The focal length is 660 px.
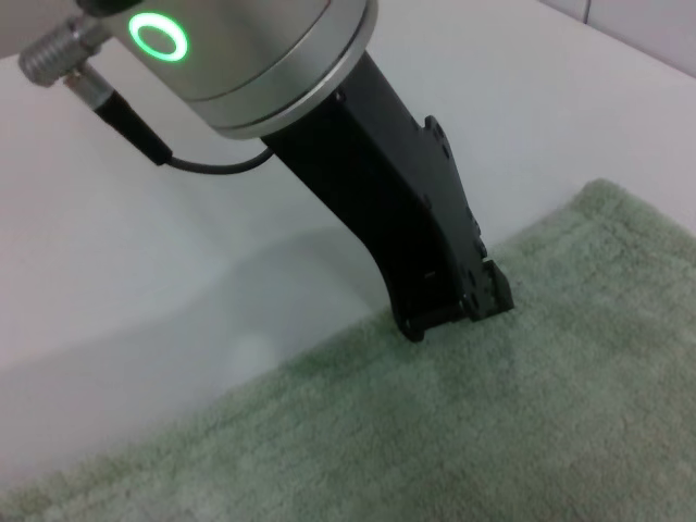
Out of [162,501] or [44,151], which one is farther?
[44,151]

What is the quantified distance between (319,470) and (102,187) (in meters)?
0.215

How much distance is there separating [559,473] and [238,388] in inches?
4.87

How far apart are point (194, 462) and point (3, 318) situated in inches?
4.95

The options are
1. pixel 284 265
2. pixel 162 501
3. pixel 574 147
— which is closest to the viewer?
pixel 162 501

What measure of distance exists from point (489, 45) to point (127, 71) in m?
0.255

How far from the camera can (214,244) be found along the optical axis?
0.329 metres

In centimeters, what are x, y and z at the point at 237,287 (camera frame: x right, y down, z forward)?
(-5.5, 1.2, 30.7)

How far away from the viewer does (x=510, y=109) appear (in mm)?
410

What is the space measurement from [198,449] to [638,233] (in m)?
0.218

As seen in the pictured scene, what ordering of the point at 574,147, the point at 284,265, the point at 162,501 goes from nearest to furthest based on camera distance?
the point at 162,501 < the point at 284,265 < the point at 574,147

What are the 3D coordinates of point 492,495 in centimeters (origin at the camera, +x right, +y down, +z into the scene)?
(4.7, 8.0, 22.8)

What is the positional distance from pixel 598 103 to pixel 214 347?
0.921ft

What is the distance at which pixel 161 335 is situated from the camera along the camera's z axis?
0.288 m

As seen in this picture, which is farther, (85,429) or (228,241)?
(228,241)

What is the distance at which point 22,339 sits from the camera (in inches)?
11.40

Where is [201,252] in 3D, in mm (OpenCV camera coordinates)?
(-76, -5, 325)

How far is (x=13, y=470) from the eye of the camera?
0.805ft

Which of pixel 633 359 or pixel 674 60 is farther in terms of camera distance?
pixel 674 60

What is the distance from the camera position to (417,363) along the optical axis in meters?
0.268

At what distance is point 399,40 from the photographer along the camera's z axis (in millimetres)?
481

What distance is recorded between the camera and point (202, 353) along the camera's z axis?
0.918 ft

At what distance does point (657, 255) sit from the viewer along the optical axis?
301 millimetres
